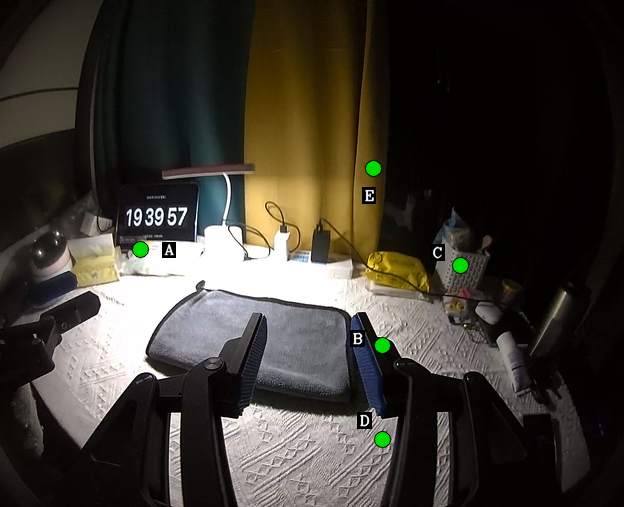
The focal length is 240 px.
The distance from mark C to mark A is 72.4 centimeters.
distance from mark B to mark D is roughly 22.1 centimeters
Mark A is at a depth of 47.7 centimeters.
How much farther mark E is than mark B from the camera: 36.9 centimeters.
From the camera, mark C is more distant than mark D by 22.2 centimeters.
